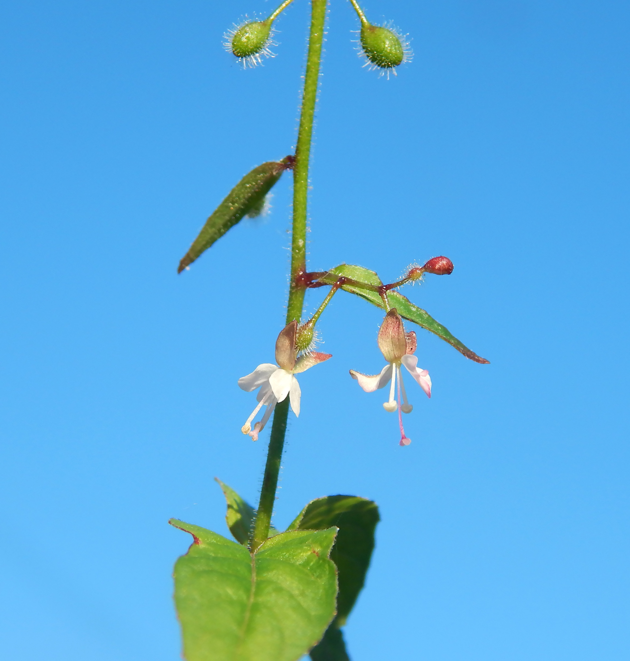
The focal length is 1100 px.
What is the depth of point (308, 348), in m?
0.069
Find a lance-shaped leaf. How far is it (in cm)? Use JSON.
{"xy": [396, 303], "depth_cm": 7.1}
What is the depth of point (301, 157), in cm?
6.7
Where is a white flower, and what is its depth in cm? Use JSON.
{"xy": [395, 358], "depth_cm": 7.0}
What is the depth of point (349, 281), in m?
0.068
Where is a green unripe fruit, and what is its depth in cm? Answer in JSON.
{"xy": [382, 46], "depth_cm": 7.0}
